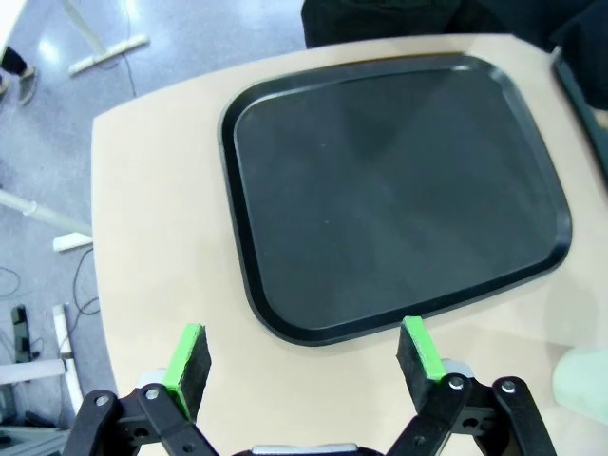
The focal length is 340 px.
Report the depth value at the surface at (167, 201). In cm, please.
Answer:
The surface at (167, 201) sits about 32.8 cm away.
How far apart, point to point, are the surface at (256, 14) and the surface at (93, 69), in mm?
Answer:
About 926 mm.
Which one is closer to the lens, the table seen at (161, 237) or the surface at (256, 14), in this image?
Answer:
The nearer one is the table seen at (161, 237).
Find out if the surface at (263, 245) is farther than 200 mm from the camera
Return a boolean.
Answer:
true
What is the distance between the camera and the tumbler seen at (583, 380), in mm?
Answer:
Around 261 mm.
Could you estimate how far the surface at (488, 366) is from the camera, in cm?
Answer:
I'd say 27.9 cm.
